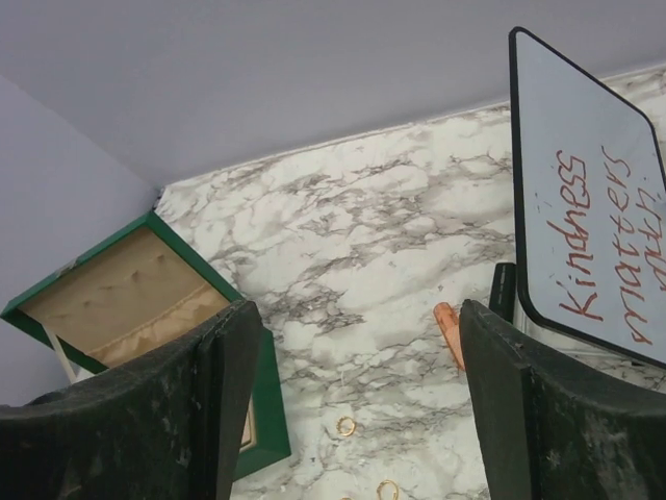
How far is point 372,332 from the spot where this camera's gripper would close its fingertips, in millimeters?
414

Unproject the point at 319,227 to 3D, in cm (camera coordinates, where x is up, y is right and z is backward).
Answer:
(3.4, -1.8, -69.5)

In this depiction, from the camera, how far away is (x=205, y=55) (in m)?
0.70

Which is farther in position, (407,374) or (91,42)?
(91,42)

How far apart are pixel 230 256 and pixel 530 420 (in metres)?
0.72

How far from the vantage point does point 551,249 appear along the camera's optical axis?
0.30 metres

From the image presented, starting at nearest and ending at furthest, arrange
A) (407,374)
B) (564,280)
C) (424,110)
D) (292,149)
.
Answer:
(564,280) → (407,374) → (424,110) → (292,149)

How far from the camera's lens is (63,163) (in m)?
0.90

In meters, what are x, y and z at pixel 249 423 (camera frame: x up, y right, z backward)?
(-0.193, -0.092, -0.509)

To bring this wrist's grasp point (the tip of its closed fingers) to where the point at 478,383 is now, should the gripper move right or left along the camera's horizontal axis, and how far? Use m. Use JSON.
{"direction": "right", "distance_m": 0.031}

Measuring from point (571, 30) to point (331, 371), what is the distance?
20.39 inches

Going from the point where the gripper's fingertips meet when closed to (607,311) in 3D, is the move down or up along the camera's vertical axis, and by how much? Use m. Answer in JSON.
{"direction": "down", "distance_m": 0.025}

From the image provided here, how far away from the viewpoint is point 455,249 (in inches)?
21.64

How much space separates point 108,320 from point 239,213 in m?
0.28

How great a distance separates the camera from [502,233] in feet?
1.73

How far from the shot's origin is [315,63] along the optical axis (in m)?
0.67

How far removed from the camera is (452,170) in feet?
2.03

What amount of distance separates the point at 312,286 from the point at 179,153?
0.47m

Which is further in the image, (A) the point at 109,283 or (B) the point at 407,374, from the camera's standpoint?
(A) the point at 109,283

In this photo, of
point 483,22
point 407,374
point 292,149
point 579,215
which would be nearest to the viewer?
point 579,215

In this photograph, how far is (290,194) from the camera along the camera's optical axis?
773 mm

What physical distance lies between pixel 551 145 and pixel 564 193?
4.4 centimetres

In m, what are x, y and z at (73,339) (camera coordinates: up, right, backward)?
(-0.117, -0.338, -0.619)

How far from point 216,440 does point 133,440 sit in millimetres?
39

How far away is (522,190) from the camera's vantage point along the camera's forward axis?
0.32m

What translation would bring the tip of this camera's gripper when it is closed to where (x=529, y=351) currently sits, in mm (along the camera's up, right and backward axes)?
(-2, 34, 55)
